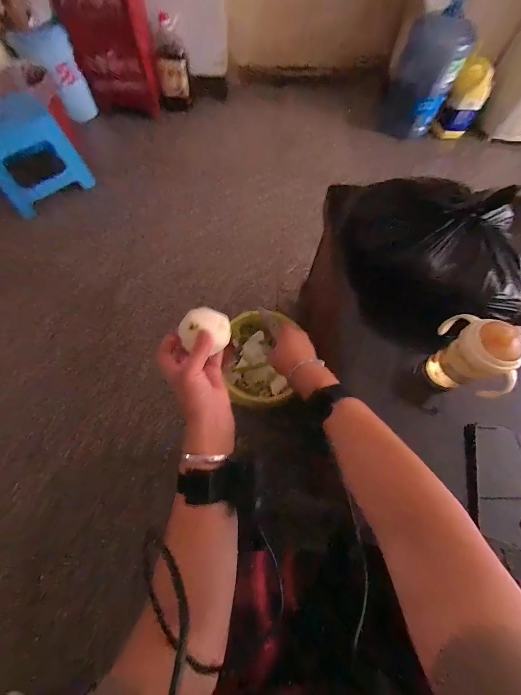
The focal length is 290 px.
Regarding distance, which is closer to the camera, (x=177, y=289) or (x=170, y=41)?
(x=177, y=289)

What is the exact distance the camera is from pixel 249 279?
1109 mm

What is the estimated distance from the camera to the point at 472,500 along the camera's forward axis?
1.374 feet

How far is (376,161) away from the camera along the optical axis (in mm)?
1651

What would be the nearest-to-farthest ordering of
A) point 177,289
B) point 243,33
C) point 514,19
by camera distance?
point 177,289
point 514,19
point 243,33

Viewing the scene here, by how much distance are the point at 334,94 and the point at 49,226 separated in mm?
1586

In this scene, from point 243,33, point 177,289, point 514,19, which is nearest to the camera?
point 177,289

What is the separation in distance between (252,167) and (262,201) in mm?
571

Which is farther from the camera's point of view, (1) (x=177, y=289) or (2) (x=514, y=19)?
(2) (x=514, y=19)

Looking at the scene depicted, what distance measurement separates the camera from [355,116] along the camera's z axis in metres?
1.588

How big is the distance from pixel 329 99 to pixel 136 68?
3.223 feet

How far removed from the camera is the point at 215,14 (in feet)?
4.537

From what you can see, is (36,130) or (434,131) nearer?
(36,130)

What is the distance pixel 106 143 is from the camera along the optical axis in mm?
1427

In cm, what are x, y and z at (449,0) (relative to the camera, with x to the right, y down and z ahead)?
(76.6, -140.0, 117.1)

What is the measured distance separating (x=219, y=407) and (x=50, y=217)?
48.53 inches

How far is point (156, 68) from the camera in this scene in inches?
52.48

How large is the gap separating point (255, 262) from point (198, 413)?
0.900 metres

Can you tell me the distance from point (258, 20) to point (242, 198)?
112.6 centimetres

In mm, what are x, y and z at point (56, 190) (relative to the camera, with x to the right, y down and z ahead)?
(-815, -625, 1154)

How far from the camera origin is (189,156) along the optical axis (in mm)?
1559

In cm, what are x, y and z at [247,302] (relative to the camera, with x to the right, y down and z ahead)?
(-4.8, -16.4, 105.6)

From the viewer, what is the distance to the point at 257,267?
3.723 ft
